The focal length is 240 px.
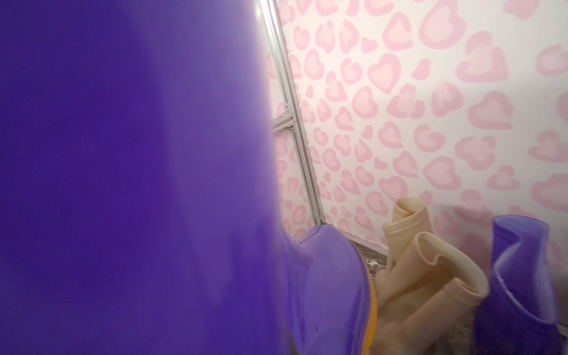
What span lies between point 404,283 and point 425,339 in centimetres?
8.3

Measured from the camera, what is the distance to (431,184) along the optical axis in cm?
56.7

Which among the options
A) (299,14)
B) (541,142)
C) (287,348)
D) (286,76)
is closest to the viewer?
(287,348)

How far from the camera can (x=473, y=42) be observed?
422mm

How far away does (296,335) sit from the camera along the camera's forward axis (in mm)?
109

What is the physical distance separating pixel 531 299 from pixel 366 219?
0.495 m

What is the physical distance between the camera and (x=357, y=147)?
67.5cm

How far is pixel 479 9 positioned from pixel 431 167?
0.267 meters

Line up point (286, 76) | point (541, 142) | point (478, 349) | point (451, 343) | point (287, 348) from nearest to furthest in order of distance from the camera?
point (287, 348), point (478, 349), point (541, 142), point (451, 343), point (286, 76)

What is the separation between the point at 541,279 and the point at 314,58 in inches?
23.00

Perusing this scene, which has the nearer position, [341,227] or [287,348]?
[287,348]

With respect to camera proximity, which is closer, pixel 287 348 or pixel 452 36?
pixel 287 348

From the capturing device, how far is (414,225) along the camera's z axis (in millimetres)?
396

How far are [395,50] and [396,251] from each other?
0.368 meters

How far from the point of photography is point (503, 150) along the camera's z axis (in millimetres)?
448

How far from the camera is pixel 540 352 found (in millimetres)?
257

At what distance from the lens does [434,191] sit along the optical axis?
566 millimetres

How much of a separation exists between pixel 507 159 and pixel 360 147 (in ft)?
0.938

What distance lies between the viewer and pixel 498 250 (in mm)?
356

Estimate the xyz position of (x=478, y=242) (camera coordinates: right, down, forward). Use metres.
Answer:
(0.403, 0.127, 0.540)

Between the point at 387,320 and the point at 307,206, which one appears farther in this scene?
the point at 307,206

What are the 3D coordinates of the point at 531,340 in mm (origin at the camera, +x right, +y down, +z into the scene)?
(240, 149, 255)

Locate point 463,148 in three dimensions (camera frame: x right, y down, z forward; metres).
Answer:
(0.339, -0.051, 0.492)
